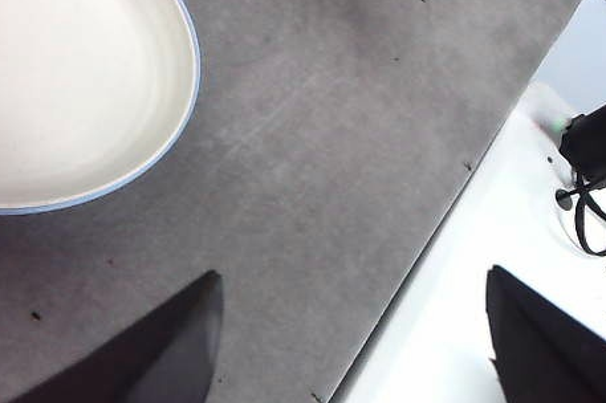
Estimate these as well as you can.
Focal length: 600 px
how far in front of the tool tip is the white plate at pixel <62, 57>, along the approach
The white plate at pixel <62, 57> is 232 millimeters ahead.
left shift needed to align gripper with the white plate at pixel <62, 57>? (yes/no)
yes
